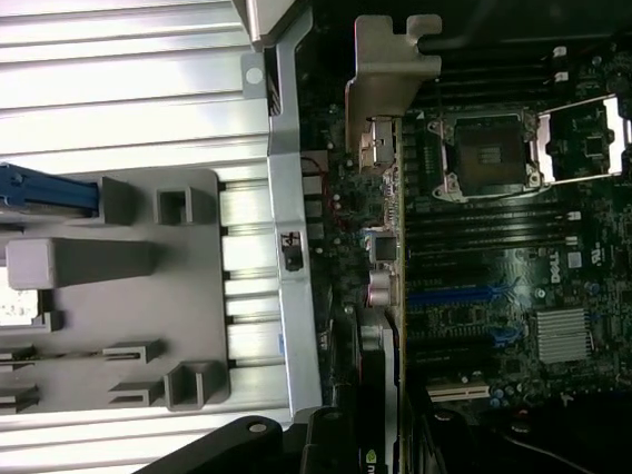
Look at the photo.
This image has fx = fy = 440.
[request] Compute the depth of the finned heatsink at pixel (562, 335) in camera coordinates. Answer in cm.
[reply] 37.2 cm or so.
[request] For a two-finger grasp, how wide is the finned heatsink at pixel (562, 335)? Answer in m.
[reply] Somewhere near 0.045 m.
